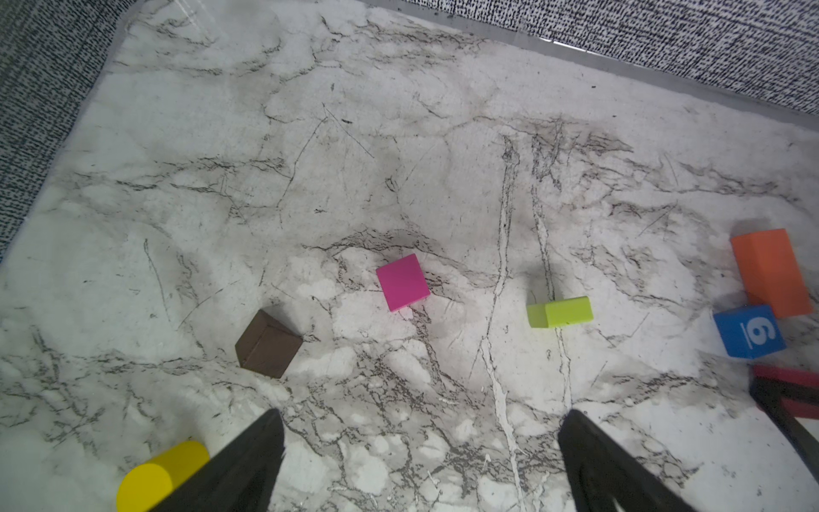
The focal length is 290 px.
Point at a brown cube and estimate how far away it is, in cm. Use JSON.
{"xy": [268, 345], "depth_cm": 18.7}
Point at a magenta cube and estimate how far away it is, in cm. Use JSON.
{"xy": [402, 280], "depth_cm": 19.8}
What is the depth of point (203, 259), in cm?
21.0
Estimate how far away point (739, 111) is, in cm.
25.2
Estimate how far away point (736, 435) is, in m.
0.202
